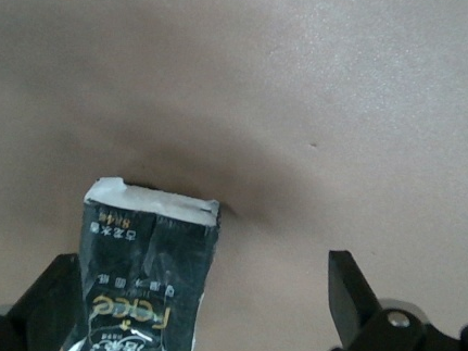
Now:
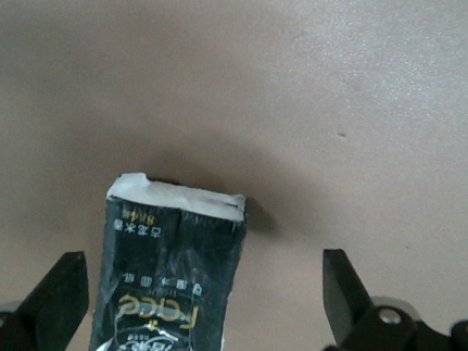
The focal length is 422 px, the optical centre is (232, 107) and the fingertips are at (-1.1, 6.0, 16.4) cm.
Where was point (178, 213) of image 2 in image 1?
[153, 217]
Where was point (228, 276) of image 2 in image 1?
[200, 279]
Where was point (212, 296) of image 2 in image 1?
[184, 297]
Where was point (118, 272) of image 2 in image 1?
[94, 273]
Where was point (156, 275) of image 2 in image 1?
[131, 277]
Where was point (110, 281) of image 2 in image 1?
[85, 282]
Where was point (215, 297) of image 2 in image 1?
[187, 298]
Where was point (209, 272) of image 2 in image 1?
[181, 274]
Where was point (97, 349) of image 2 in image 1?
[71, 348]
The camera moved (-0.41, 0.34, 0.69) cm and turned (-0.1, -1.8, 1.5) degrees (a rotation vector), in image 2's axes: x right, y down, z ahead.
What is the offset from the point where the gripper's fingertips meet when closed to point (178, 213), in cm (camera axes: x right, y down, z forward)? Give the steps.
Match in image 1: (153, 217)
Lens distortion: small
Without the rotation = (153, 217) rotated by (0.1, 1.8, -1.5) degrees = (170, 217)
Shift in x = 170 - 178 = -8 px, too small to triangulate
Depth ≈ 15.3 cm
Right of the camera = (x - centre x) * depth / focal length = (178 - 232) * 15.3 / 422 = -2.0 cm
Down from the camera = (y - centre y) * depth / focal length = (213 - 107) * 15.3 / 422 = 3.8 cm
From the fingertips = (right, down, depth) - fingertips = (-2.0, 3.8, 15.3) - (-1.1, 6.0, 16.4) = (-0.9, -2.2, -1.1) cm
If I closed now, would that point be between the fingertips? no
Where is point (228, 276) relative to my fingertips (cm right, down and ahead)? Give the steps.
Match in image 1: (200, 279)
Lens distortion: small
Without the rotation = (200, 279) rotated by (0.1, 1.8, -1.5) degrees = (218, 278)
Shift in x = 218 - 228 = -10 px
Pixels from centre = 218 - 232 = -14 px
Depth = (focal length * move right - pixels from centre * move ahead) / shift = (422 * (-0.41) - (-14) * 0.69) / (-10) = (-173.02 - (-9.66)) / (-10) = -163.36 / (-10) = 16.3 cm
Right of the camera = (x - centre x) * depth / focal length = (228 - 232) * 16.3 / 422 = -0.2 cm
Down from the camera = (y - centre y) * depth / focal length = (276 - 107) * 16.3 / 422 = 6.5 cm
From the fingertips = (right, down, depth) - fingertips = (-0.2, 6.5, 16.3) - (-1.1, 6.0, 16.4) = (0.9, 0.5, -0.1) cm
If I closed now, would that point be between the fingertips? yes
